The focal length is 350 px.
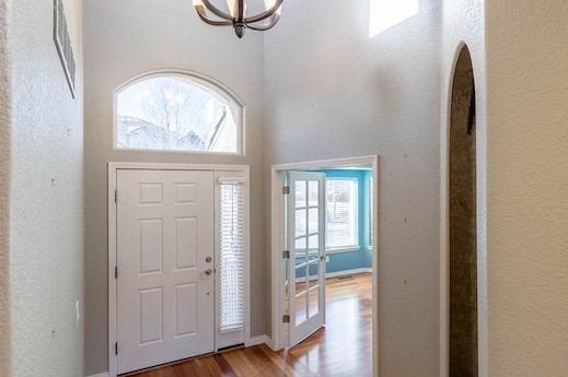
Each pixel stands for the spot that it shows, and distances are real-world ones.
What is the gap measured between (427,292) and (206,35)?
3262 mm

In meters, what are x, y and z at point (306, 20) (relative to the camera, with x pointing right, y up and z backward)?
(0.22, 1.62, -3.28)

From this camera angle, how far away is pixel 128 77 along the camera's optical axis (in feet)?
11.1

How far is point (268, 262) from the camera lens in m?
3.96

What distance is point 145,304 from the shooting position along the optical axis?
3.52 meters

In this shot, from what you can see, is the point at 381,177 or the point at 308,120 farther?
the point at 308,120

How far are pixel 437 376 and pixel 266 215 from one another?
236cm

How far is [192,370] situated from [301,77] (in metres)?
3.07

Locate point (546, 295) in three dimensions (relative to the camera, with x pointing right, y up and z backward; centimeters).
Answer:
(74, -30, -95)

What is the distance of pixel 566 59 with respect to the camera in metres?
0.92

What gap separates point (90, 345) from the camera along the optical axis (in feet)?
10.8

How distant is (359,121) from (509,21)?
1655 mm

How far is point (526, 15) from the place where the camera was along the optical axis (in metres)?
0.97

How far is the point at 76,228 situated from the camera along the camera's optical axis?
2.14 metres

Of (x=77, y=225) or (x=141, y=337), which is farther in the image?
(x=141, y=337)

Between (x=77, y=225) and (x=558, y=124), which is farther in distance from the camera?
(x=77, y=225)

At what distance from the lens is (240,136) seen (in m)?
3.94

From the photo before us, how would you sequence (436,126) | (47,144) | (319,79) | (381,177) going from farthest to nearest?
(319,79)
(381,177)
(436,126)
(47,144)

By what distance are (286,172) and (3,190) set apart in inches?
134

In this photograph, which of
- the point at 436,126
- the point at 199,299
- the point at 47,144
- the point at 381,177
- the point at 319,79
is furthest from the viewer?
the point at 199,299

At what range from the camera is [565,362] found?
930mm

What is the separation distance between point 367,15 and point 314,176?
2050mm

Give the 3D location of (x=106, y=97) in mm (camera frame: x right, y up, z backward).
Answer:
(-1649, 851, -3280)
